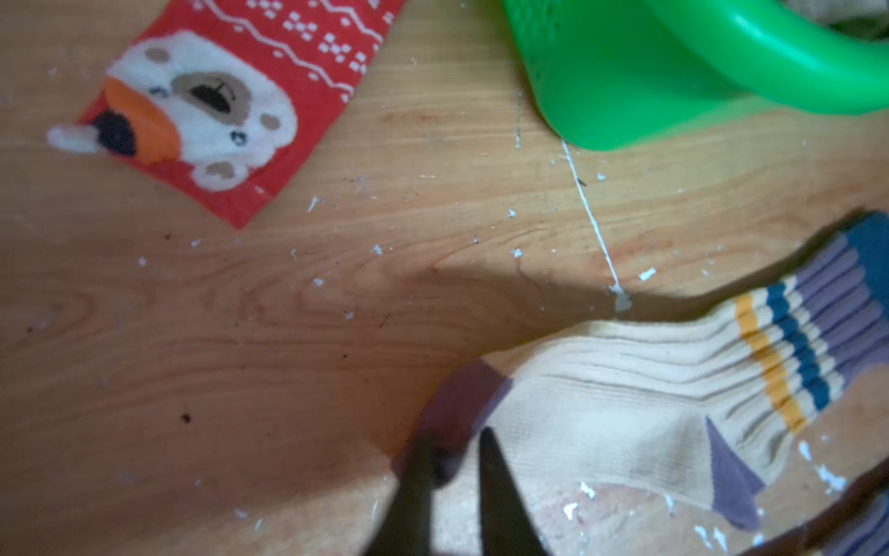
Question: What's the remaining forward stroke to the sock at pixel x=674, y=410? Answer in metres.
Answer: The sock at pixel x=674, y=410 is 0.038 m ahead.

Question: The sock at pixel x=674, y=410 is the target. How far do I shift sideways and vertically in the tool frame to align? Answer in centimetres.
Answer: It's 10.4 cm right and 3.1 cm down in the gripper's frame.

